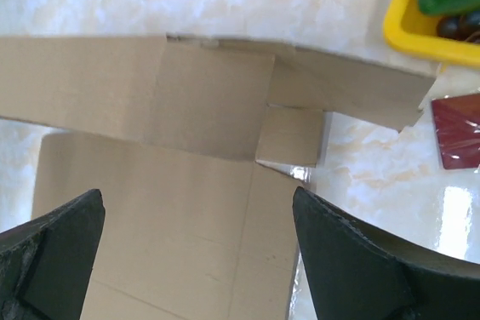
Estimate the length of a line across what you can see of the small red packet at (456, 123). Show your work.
Real span ≈ 5.8 cm
Edges: (455, 97), (459, 169)
Span in pixels = √((459 - 455)² + (169 - 97)²) = 72 px
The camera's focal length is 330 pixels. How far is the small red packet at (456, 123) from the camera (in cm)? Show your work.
Depth = focal length × real span / span in pixels = 330 × 5.8 / 72 = 26.6 cm
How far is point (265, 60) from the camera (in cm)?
15.9
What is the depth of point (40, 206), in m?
0.477
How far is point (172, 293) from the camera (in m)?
0.372
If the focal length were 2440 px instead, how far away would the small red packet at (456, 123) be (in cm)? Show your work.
Depth = focal length × real span / span in pixels = 2440 × 5.8 / 72 = 196.6 cm
